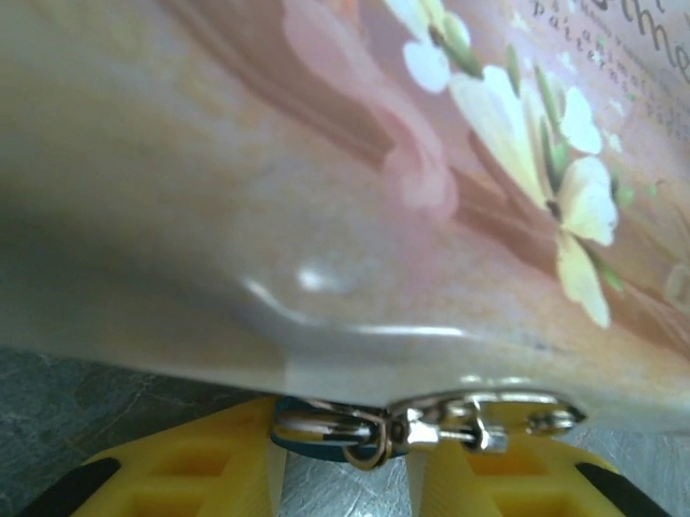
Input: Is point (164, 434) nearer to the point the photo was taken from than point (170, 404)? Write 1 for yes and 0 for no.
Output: 1
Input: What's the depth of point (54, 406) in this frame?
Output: roughly 8.3 cm
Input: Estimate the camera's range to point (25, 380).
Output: roughly 8.1 cm
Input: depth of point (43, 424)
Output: roughly 8.1 cm
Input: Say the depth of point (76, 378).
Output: roughly 8.6 cm
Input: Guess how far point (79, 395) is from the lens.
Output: roughly 8.5 cm
